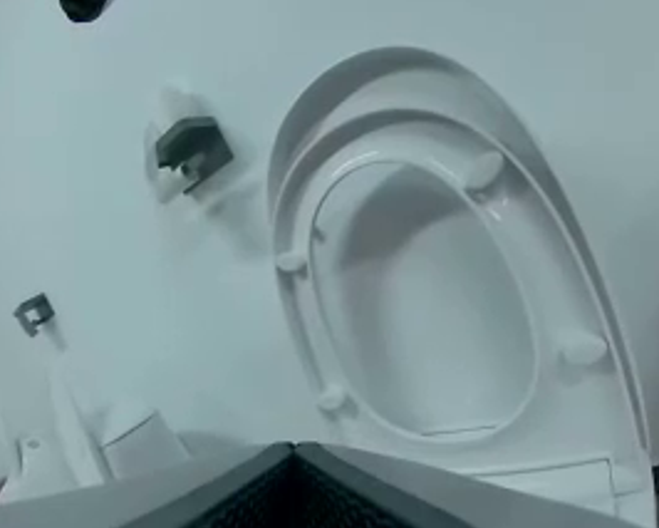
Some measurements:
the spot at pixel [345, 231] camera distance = 47 cm.
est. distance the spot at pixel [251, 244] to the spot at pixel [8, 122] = 107 cm.
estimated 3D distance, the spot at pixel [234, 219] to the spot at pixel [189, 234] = 14 cm.
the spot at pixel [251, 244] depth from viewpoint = 76 cm.
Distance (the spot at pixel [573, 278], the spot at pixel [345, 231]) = 26 cm.
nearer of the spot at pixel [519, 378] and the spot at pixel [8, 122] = The spot at pixel [519, 378].
